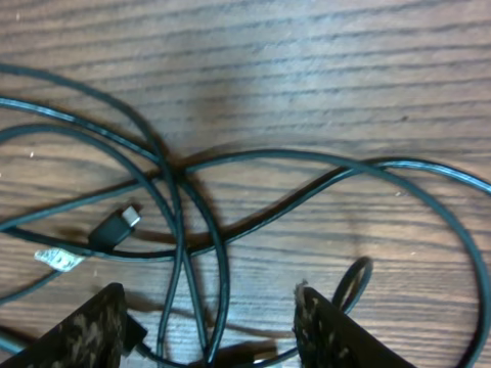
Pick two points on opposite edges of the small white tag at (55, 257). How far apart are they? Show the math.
Real size ~ 2.1 cm
Edge pixels: (36, 251), (75, 265)
Size in the image = sqrt((75 - 36)**2 + (265 - 251)**2) = 41 px
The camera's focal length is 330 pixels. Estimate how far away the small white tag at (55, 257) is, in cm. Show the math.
Distance from the camera = focal length * real size / size in the image = 330 * 2.1 / 41 = 16.9 cm
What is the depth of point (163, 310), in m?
0.164
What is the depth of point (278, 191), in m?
0.153
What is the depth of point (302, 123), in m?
0.145
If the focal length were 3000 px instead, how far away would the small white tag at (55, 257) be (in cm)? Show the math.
Distance from the camera = focal length * real size / size in the image = 3000 * 2.1 / 41 = 153.7 cm
